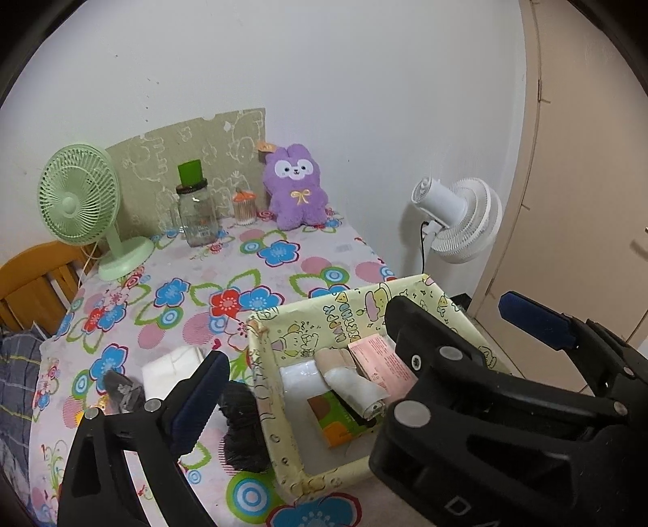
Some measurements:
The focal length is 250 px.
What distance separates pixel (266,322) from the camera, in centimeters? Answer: 22.2
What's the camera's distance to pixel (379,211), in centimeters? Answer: 79.0
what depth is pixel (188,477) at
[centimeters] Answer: 16.6
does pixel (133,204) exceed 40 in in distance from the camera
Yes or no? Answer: no
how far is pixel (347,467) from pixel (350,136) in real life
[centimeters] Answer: 71.4
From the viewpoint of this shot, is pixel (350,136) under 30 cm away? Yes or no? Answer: no
